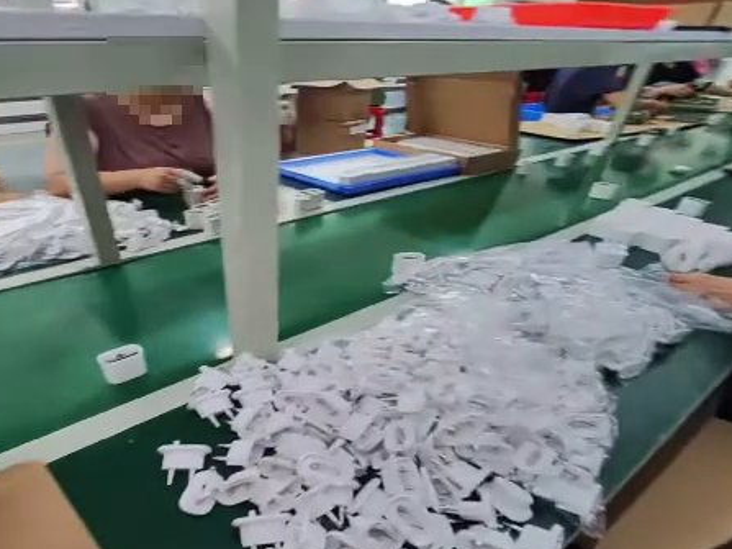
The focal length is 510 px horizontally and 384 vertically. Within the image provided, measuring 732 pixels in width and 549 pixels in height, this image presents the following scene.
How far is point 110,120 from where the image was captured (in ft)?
3.63

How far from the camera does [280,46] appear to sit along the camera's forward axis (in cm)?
38.9

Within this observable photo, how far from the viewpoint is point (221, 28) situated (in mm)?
356

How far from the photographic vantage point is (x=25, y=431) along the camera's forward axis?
0.46m

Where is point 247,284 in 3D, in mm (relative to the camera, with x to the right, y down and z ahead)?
(-121, 14, 499)

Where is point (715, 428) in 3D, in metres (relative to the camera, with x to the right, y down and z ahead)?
(0.472, 0.286, 0.770)

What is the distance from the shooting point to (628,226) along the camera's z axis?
1116 mm

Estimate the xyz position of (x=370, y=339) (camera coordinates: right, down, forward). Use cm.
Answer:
(0.1, 10.4, 61.5)

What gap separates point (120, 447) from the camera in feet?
1.47

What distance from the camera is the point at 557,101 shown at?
9.193ft

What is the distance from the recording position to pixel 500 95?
1476 millimetres

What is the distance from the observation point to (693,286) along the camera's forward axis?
2.639 ft
